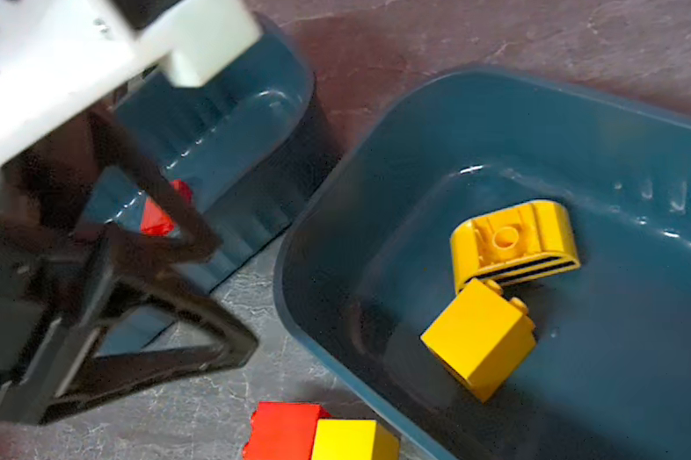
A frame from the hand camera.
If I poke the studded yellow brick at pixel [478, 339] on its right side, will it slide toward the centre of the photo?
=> Yes
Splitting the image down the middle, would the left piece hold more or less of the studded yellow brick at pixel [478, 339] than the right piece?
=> Less
